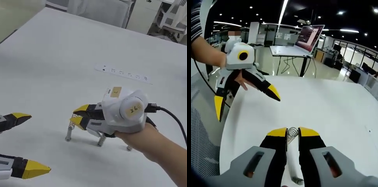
Which one is closer to the lens, point column 255, row 138 or point column 267, row 123, in this image? Format: JSON
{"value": "point column 255, row 138"}
For the log: distance between point column 255, row 138 and point column 269, row 78, in cm? Format: JSON
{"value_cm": 36.2}
Which is at less depth: point column 360, row 102 or the spring at column 293, row 133? Format: JSON
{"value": "spring at column 293, row 133"}
Is the camera closer to point column 308, row 135 than to point column 258, row 93? Format: JSON
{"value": true}
